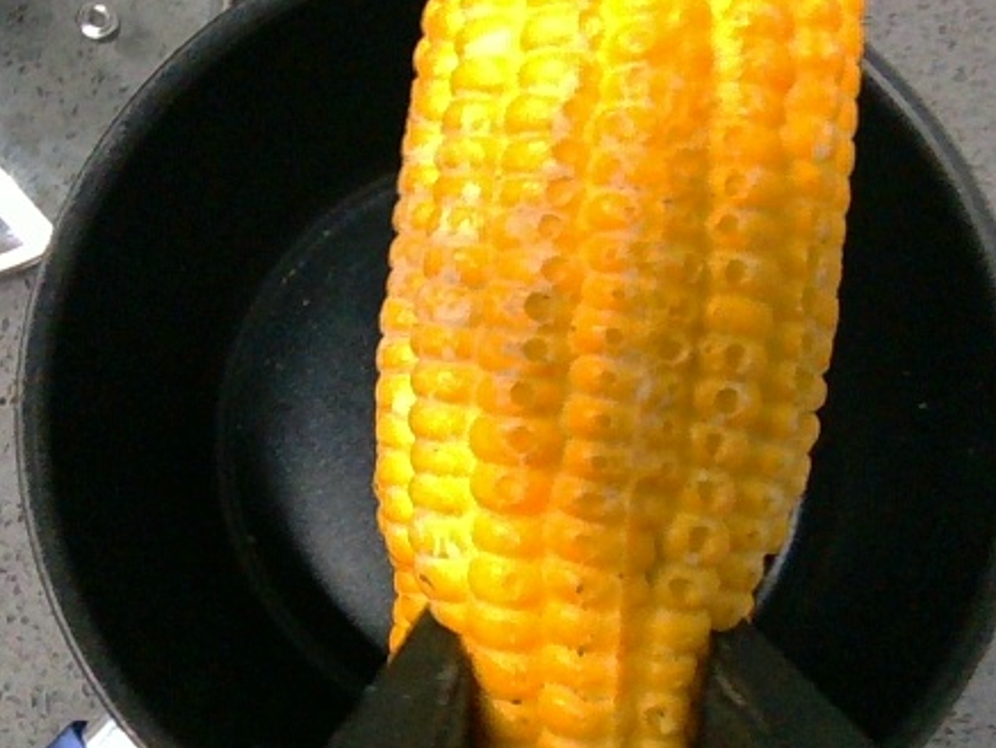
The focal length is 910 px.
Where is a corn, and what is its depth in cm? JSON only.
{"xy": [614, 304], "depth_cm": 8.2}
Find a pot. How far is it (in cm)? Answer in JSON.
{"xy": [197, 434], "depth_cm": 21.4}
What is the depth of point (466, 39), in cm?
8.9
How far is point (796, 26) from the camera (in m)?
0.09
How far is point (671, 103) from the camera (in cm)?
8.2
